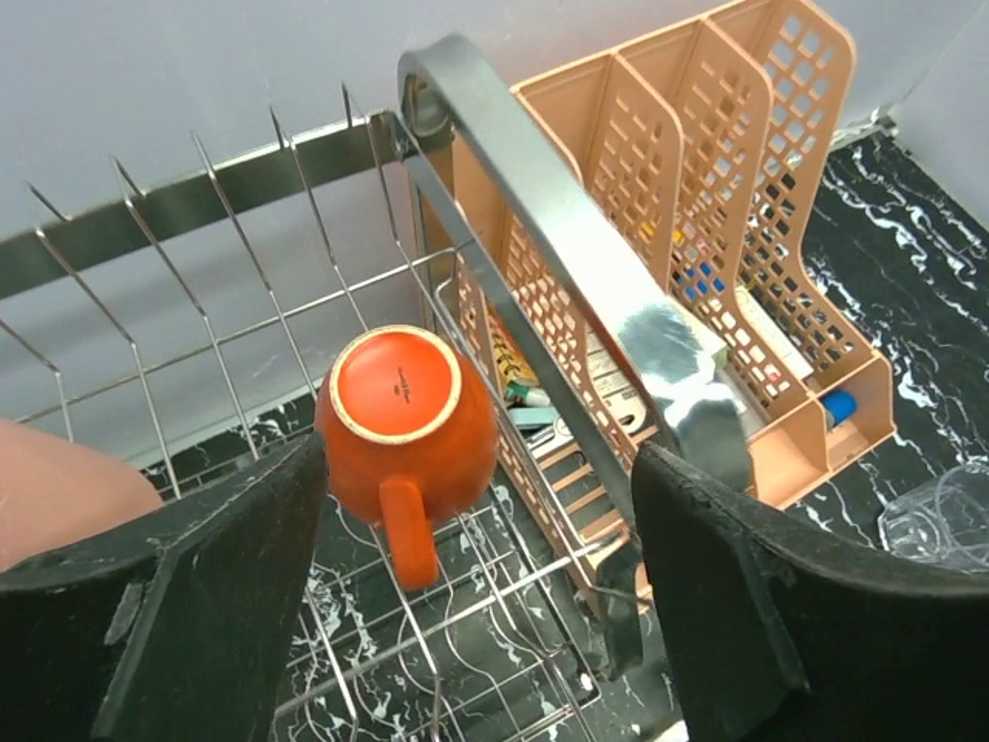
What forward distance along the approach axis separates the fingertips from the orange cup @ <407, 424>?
Approx. 2.1 centimeters
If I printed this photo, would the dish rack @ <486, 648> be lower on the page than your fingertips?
Yes
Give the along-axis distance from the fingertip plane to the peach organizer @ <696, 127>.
Approx. 38.7 centimeters
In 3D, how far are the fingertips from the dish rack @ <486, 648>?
Approx. 41.1 centimeters
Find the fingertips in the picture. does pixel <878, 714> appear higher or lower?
Lower
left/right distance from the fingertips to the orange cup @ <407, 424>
Left: 2.0 centimeters
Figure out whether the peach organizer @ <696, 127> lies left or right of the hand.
Right
